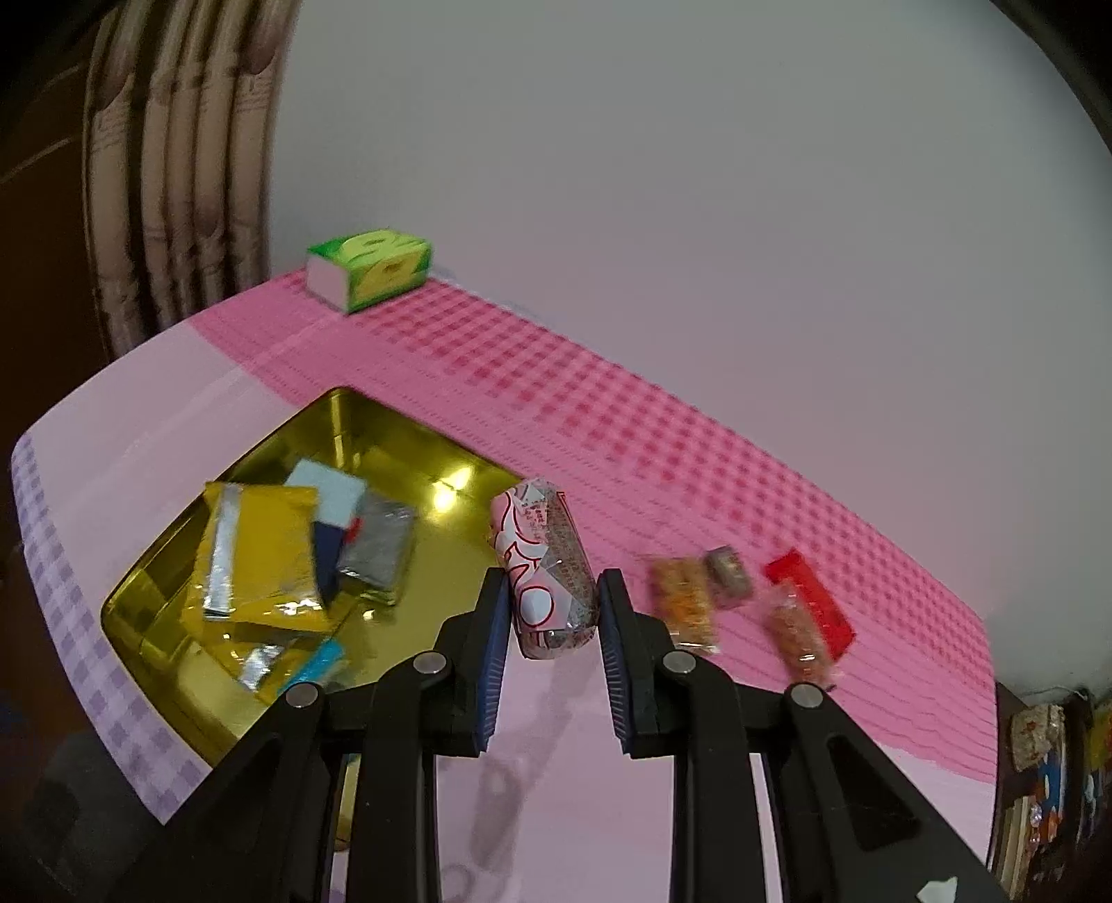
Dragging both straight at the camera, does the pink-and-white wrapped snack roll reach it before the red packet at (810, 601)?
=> yes
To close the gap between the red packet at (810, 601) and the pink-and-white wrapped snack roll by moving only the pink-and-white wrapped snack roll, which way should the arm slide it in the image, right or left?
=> right
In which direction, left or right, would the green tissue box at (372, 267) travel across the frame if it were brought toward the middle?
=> right
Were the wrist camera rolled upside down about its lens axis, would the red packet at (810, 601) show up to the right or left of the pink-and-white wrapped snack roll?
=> left
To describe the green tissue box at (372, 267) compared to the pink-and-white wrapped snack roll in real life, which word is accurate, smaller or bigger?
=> bigger
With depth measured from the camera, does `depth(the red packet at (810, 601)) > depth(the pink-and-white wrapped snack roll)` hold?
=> yes
